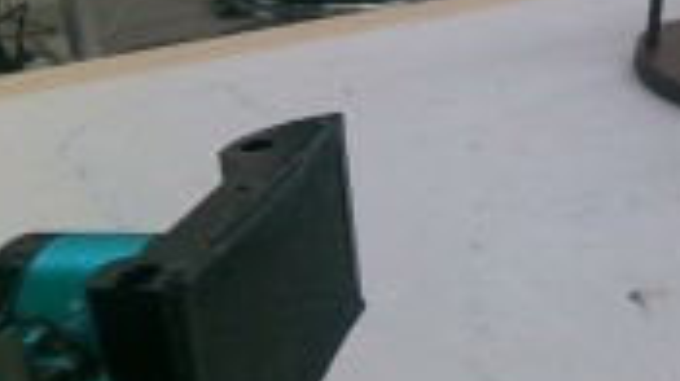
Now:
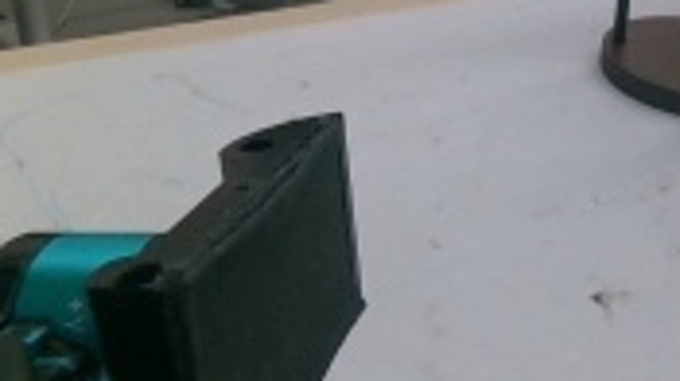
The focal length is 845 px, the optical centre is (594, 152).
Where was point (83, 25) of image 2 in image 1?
[129, 37]
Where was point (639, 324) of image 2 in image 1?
[675, 321]
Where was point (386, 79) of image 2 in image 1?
[425, 86]
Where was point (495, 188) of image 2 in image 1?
[533, 190]
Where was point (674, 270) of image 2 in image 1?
out of view
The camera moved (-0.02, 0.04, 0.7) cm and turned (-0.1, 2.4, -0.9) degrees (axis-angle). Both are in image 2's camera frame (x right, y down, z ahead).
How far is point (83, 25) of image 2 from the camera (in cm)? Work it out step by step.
Same point in image 1: (129, 37)
Lens distortion: small
Corrected for the turn = (129, 37) rotated by (0.1, -2.4, 0.9) degrees = (84, 25)
Shift in x = 84 − 83 = 1 px, too small to triangulate
Estimated depth ≈ 186.5 cm
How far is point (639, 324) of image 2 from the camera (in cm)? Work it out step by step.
Same point in image 1: (675, 321)
Lens distortion: small
Corrected for the turn = (675, 321) rotated by (0.1, -2.4, 0.9) degrees = (637, 320)
Shift in y = 320 − 324 = -4 px, too small to triangulate
Estimated depth ≈ 25.2 cm
